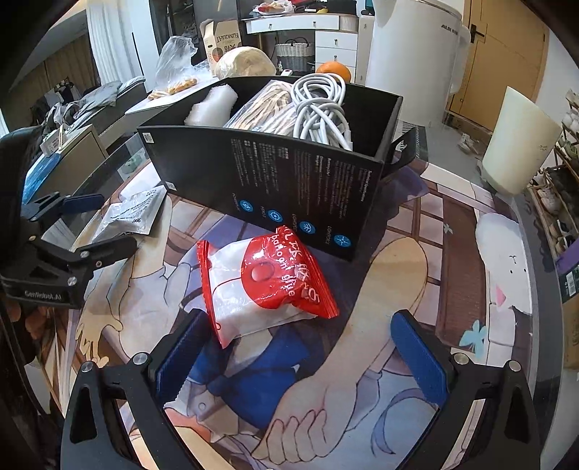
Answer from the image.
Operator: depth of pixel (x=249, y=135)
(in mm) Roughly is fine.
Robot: 90
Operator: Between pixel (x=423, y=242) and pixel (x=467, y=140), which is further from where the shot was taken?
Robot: pixel (x=467, y=140)
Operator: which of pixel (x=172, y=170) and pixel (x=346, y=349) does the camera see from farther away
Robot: pixel (x=172, y=170)
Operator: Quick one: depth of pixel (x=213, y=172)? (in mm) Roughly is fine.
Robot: 124
